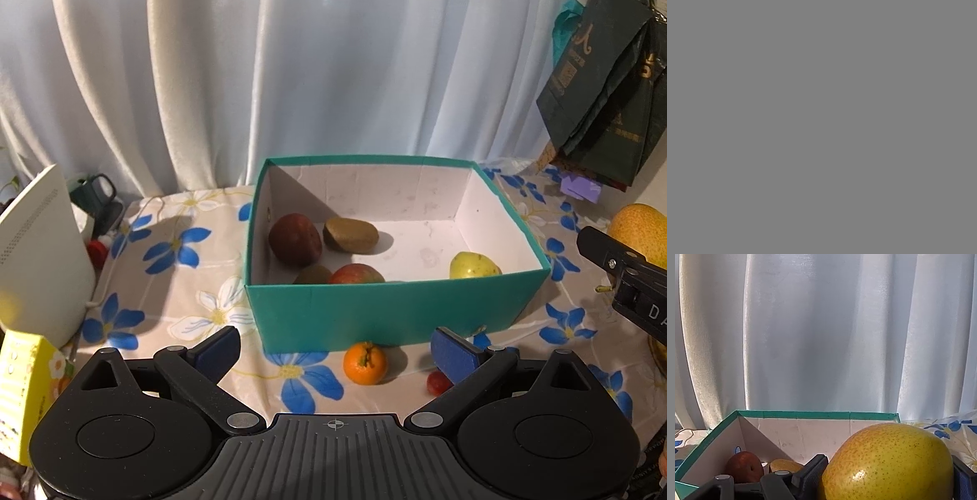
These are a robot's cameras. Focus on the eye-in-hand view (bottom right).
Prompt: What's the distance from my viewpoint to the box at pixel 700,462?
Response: 13.7 in

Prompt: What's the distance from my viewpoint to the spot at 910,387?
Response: 22.8 in

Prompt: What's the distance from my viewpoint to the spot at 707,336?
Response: 20.8 in

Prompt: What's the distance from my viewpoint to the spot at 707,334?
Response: 20.7 in

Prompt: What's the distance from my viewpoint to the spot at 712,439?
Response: 15.4 in

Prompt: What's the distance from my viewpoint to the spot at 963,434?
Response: 20.4 in

